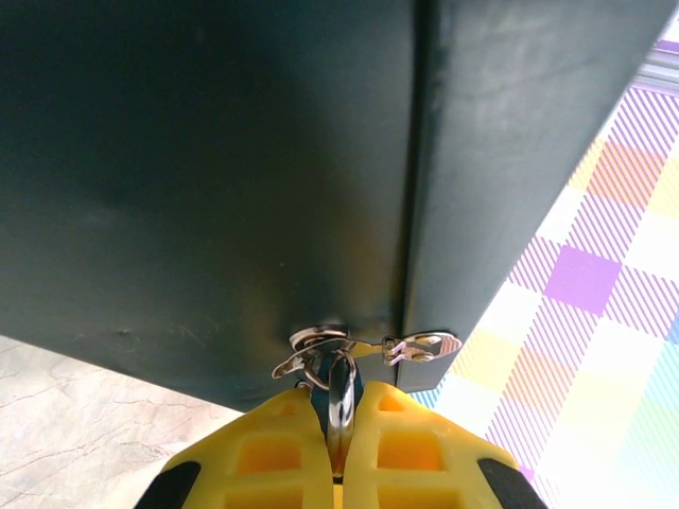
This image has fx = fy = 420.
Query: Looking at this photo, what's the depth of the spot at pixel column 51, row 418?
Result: 0.166 m
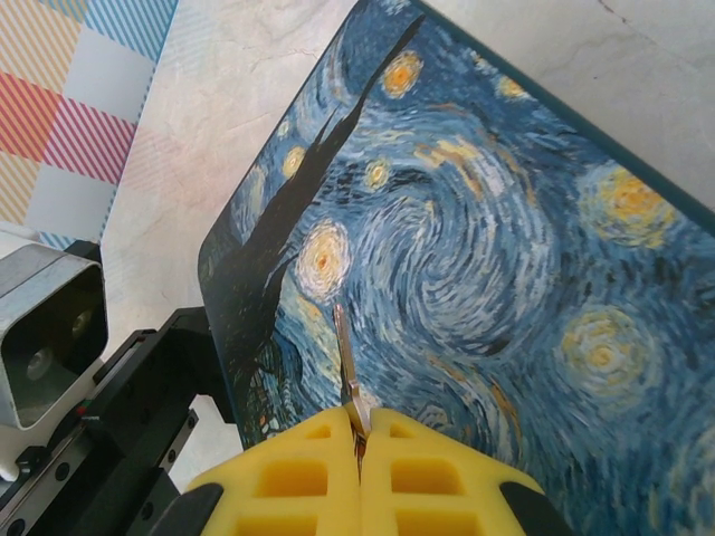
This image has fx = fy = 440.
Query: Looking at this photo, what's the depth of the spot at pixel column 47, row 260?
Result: 0.127 m
